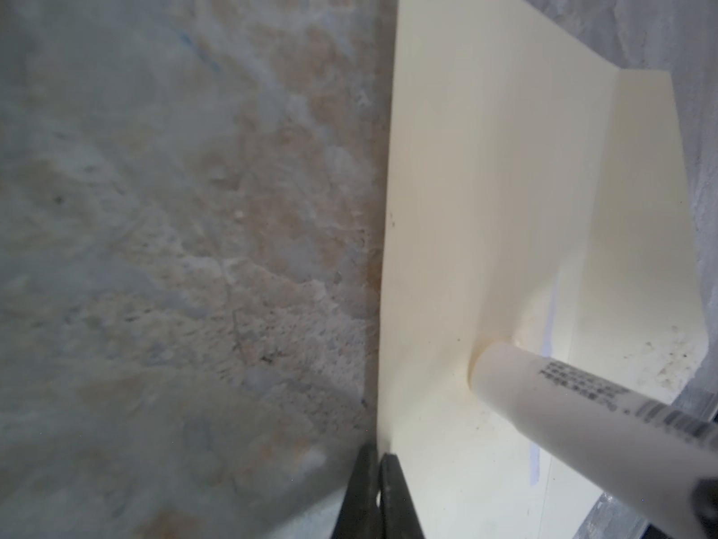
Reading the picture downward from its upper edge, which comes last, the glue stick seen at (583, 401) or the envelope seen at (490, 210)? the glue stick
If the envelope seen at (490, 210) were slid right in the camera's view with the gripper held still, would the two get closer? no
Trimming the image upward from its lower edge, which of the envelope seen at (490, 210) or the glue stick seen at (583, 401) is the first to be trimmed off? the glue stick
